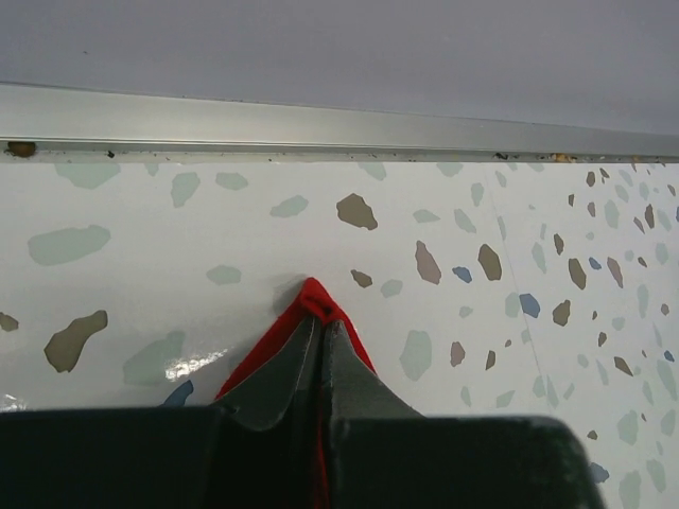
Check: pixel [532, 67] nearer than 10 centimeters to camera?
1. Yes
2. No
2. No
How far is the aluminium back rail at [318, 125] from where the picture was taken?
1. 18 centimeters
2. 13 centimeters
1. 18 centimeters
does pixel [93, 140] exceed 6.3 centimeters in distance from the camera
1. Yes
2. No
1. Yes
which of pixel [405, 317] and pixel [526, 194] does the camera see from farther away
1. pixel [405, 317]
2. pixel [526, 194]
2. pixel [526, 194]
